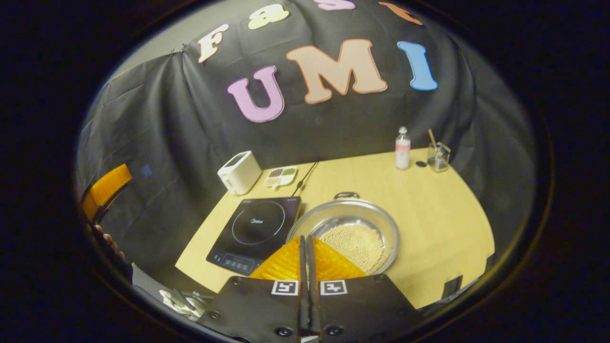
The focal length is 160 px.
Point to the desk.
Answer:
(443,228)

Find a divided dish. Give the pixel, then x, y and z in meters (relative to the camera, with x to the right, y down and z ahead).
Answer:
[280,176], at (-0.121, 0.007, 0.720)

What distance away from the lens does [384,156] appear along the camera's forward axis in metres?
0.67

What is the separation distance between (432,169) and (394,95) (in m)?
0.42

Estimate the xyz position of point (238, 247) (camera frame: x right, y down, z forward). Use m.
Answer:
(-0.193, 0.233, 0.361)

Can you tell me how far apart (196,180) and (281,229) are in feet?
2.48

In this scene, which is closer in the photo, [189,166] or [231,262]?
[231,262]

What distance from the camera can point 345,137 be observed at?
2.302 feet

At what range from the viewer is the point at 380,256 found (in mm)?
297

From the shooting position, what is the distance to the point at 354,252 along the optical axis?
333 millimetres

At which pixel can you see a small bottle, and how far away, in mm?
(402, 148), 514 mm

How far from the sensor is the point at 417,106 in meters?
0.54

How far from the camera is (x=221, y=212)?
25.35 inches

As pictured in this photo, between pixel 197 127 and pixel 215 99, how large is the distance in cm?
22.3

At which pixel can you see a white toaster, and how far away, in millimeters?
(239, 172), 682 millimeters

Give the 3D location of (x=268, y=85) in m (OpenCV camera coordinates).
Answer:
(-0.177, -0.473, 0.584)

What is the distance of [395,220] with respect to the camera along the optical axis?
0.37 metres

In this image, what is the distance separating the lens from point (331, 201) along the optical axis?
1.374 ft

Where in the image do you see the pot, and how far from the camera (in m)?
(347, 233), 0.386 m

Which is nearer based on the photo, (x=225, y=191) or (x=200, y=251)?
(x=200, y=251)

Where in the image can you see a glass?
(438, 156)

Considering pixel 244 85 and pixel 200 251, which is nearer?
pixel 200 251

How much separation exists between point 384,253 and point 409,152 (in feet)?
1.49
